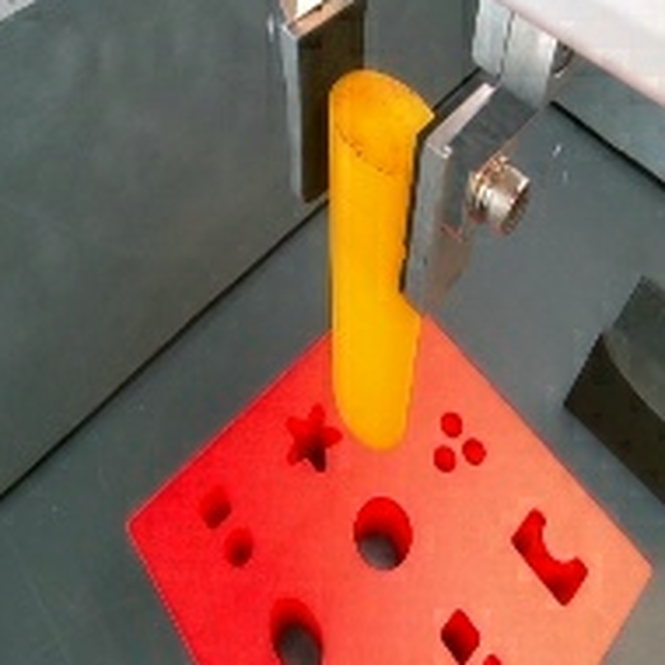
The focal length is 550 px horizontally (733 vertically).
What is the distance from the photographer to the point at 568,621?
31.1 centimetres

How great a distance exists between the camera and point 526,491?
345mm

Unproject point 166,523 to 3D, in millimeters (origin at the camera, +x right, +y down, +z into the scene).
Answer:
(-101, 88, 335)

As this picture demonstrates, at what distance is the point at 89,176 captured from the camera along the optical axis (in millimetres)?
404

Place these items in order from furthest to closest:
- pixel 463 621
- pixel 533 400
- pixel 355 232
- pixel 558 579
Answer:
pixel 533 400 → pixel 558 579 → pixel 463 621 → pixel 355 232

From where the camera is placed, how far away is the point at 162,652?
34.8 centimetres

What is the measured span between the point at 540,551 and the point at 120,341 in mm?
320

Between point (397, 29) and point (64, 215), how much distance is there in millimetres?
328

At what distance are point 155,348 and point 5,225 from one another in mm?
123

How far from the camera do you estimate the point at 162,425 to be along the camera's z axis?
41.8cm

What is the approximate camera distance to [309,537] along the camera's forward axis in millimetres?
332

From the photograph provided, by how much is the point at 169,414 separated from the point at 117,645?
12.6 centimetres

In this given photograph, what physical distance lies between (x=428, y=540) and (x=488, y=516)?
40mm

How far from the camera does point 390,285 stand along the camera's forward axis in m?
0.15

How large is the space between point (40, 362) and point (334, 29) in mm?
339

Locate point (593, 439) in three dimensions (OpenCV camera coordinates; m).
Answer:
(0.200, 0.062, 0.416)

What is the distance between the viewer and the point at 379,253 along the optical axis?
148mm

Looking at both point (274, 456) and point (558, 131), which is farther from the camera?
point (558, 131)

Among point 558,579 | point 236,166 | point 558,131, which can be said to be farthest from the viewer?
point 558,131

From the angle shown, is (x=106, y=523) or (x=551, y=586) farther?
(x=106, y=523)

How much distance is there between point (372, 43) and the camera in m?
0.52

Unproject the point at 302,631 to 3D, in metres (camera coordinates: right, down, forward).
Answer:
(-0.019, 0.141, 0.343)

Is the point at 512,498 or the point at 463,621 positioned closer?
the point at 463,621
